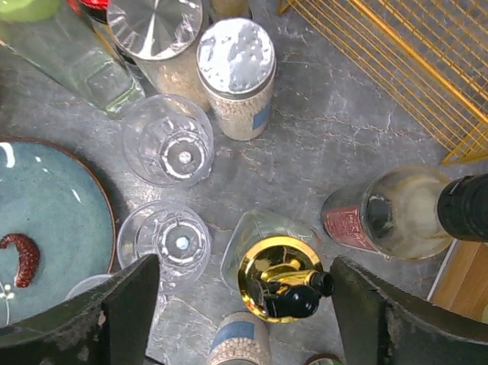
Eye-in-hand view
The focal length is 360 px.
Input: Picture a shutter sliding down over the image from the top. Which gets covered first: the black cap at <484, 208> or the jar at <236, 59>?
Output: The jar
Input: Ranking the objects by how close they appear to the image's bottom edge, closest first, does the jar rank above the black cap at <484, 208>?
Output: No
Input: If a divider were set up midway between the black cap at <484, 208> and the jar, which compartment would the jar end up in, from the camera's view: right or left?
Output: Left
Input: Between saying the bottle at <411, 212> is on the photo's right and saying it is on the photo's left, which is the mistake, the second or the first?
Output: The second
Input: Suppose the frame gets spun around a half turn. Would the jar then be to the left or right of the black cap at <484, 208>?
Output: Right
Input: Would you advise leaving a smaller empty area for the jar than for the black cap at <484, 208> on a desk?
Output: No
